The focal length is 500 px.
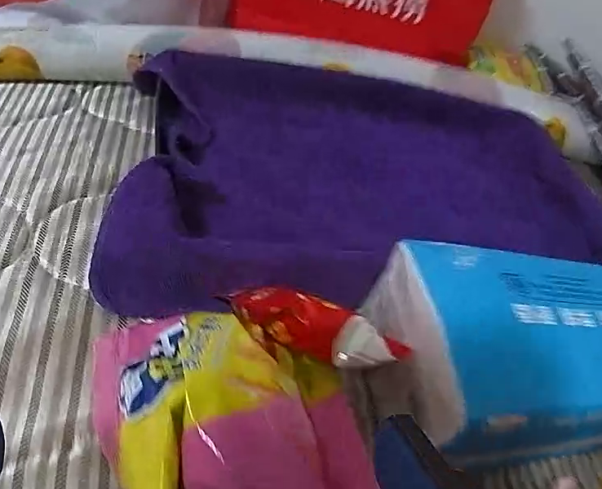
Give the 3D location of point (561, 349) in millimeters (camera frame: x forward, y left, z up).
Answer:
(183, -108, -39)

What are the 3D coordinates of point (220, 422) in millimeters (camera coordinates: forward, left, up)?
(125, 20, -47)

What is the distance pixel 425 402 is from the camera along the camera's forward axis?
6.94 inches

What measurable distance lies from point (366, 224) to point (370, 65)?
16.4cm

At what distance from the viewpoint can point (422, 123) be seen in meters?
0.409

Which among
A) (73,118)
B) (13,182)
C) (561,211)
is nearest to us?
(13,182)

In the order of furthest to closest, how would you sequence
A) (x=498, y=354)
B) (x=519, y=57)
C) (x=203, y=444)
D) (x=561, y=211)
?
(x=519, y=57), (x=561, y=211), (x=498, y=354), (x=203, y=444)

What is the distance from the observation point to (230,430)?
0.124 meters

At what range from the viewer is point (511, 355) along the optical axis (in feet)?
0.570

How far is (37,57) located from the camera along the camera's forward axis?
316 millimetres

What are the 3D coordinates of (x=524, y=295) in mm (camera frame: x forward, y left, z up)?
(198, -96, -20)

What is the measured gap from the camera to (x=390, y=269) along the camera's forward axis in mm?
218

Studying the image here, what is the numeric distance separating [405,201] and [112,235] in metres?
0.195

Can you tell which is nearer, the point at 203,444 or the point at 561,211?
the point at 203,444

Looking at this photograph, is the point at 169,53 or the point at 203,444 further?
the point at 169,53

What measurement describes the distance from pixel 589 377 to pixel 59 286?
9.39 inches

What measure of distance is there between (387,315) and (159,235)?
10.5cm

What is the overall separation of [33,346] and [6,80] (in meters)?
0.252

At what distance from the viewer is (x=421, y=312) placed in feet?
0.629

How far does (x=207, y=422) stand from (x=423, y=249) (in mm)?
121

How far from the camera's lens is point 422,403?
7.03 inches

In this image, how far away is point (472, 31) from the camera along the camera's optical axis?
43.0cm
